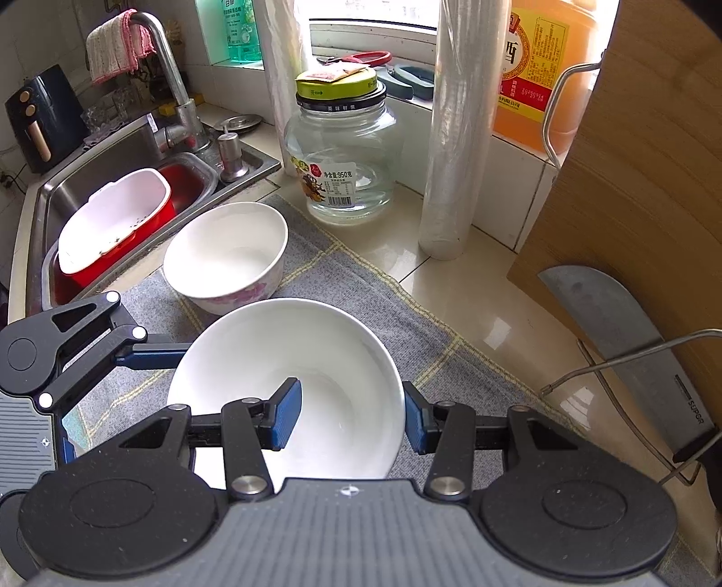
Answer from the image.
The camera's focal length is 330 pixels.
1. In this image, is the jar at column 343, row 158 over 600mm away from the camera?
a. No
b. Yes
a
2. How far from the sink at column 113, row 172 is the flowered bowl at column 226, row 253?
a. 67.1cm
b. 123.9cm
a
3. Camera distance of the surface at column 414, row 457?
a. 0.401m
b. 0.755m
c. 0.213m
c
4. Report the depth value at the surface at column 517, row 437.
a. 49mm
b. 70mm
b
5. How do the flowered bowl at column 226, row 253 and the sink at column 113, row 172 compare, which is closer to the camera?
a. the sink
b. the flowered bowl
b
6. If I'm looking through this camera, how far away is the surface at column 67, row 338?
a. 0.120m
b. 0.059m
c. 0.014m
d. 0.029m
a
